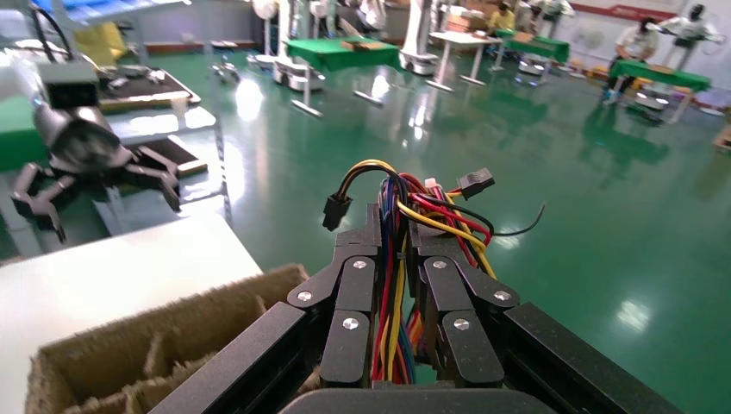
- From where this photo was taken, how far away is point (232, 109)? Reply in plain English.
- In camera coordinates, point (232, 109) has a depth of 4.07 m.
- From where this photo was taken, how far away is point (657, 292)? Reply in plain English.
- In camera coordinates, point (657, 292) has a depth of 2.44 m.
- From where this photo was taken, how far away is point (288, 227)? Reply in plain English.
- In camera coordinates, point (288, 227) has a depth of 2.45 m.
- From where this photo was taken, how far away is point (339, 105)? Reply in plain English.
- In camera coordinates, point (339, 105) has a depth of 4.61 m.
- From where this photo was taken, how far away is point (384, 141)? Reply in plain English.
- In camera coordinates, point (384, 141) has a depth of 3.84 m.
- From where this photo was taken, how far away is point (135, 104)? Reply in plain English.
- In camera coordinates, point (135, 104) has a depth of 1.72 m.
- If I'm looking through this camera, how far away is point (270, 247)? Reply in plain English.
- From where the picture was taken, point (270, 247) is about 2.27 m away.
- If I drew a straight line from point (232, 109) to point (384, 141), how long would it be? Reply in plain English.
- The actual distance between point (232, 109) and point (384, 141) is close to 1.70 m.
